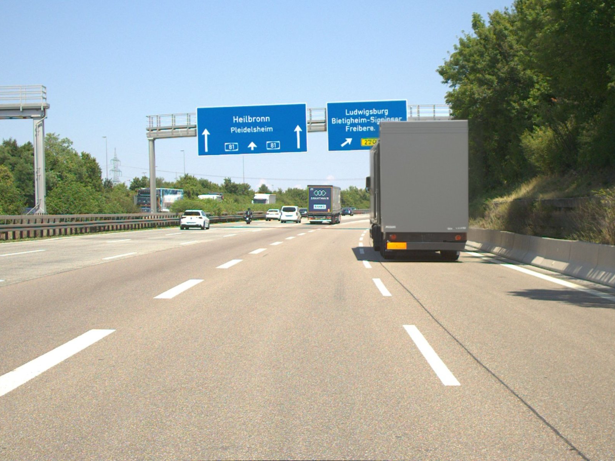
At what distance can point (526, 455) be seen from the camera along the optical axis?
8.36m

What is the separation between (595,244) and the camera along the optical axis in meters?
31.2

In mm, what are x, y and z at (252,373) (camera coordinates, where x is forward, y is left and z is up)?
(12534, 522, -1355)

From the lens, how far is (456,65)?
68.6 metres

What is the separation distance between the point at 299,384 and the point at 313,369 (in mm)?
889

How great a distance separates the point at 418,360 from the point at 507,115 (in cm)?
5203

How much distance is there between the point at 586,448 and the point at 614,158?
35.2m

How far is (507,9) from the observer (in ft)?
213

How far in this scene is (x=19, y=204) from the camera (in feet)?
215

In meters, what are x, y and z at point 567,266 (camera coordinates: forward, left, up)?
(33.85, -6.65, -0.93)

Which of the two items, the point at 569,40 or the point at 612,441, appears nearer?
the point at 612,441

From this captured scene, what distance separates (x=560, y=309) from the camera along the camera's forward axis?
20565mm

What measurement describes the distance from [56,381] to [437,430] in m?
3.98

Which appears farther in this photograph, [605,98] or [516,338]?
[605,98]

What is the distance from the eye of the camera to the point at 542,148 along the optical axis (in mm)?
55337

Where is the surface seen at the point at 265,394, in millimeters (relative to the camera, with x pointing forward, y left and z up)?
(11159, 356, -1381)

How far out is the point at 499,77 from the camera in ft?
201

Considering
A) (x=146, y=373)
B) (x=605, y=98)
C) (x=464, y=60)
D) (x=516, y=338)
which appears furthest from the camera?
(x=464, y=60)

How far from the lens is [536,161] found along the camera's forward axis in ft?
207

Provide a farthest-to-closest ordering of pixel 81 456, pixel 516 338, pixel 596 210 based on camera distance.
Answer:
pixel 596 210 > pixel 516 338 > pixel 81 456

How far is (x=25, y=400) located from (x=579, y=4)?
27700mm

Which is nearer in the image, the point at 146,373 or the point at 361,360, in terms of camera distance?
the point at 146,373

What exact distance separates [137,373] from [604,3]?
26122 mm
